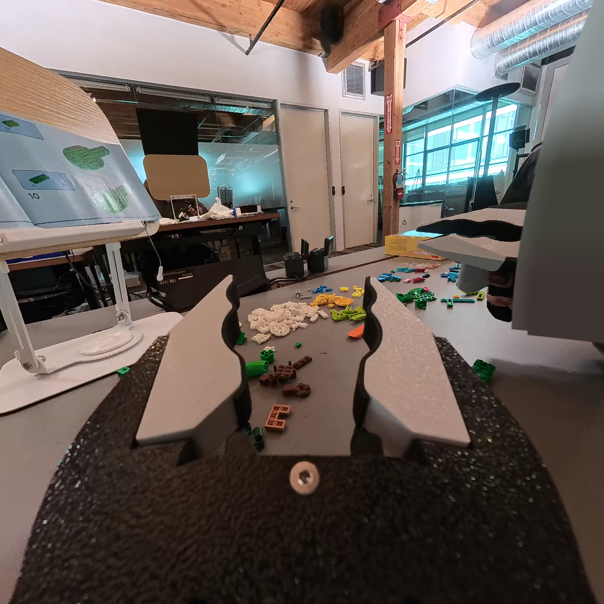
**From where this photo was taken, how far away is the grey worktop at (327,434)?
1: 197 millimetres
2: 418 millimetres**
1

**From where this photo was taken, how far away is the spot at (550,464)?
1: 161 millimetres
2: 338 millimetres**
1

**From where this photo was taken, how far away is the tan bracket-shaped brick at (275,418)?
1: 127 millimetres
2: 210 millimetres**
2

**From where this photo was taken, how far away is the bright green round brick at (256,368)?
1: 781 millimetres
2: 457 millimetres
3: 268 millimetres
4: 1332 millimetres**
3

**From where this photo was taken, how far away is the spot at (476,71)?
1: 2849 millimetres
2: 2015 millimetres
3: 4028 millimetres**
3

